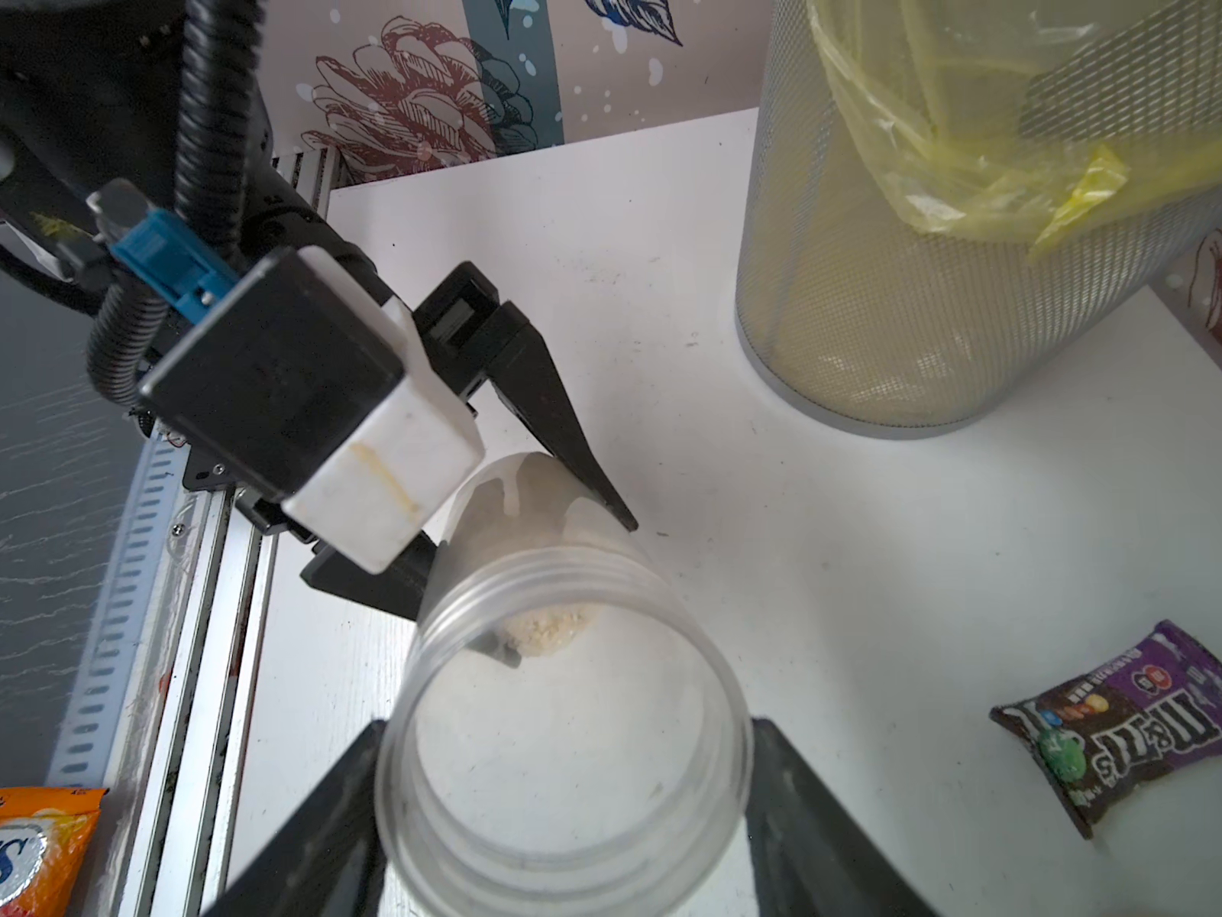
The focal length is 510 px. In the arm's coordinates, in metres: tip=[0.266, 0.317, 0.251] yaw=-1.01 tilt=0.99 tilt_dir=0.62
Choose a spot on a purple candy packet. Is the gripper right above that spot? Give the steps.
Purple candy packet: at (1133, 724)
Where the gripper would land: (606, 761)
Gap right in the image ≈ 0.271 m
Gap up in the image ≈ 0.016 m
Image right, in the arm's axes = (cos(yaw), sin(yaw)) = (cos(-1.01), sin(-1.01)) = (0.532, -0.847)
Image up, in the arm's axes = (-sin(yaw), cos(yaw)) = (0.847, 0.532)
Move = gap right × image right + gap up × image up = 0.271 × (0.532, -0.847) + 0.016 × (0.847, 0.532) = (0.158, -0.221) m
New position = tip + move = (0.266, 0.317) + (0.158, -0.221) = (0.424, 0.096) m
Distance to move = √(0.158² + (-0.221)²) = 0.272 m
Lined up (within 0.02 m)? 0.272 ≥ 0.02, so no
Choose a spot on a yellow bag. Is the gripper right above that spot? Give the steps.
Yellow bag: at (968, 187)
Where the gripper would land: (606, 761)
Gap right in the image ≈ 0.150 m
Gap up in the image ≈ 0.179 m
Image right, in the arm's axes = (cos(yaw), sin(yaw)) = (cos(-1.01), sin(-1.01)) = (0.532, -0.847)
Image up, in the arm's axes = (-sin(yaw), cos(yaw)) = (0.847, 0.532)
Move = gap right × image right + gap up × image up = 0.150 × (0.532, -0.847) + 0.179 × (0.847, 0.532) = (0.231, -0.032) m
New position = tip + move = (0.266, 0.317) + (0.231, -0.032) = (0.497, 0.285) m
Distance to move = √(0.231² + (-0.032)²) = 0.233 m
Lined up (within 0.02 m)? 0.233 ≥ 0.02, so no
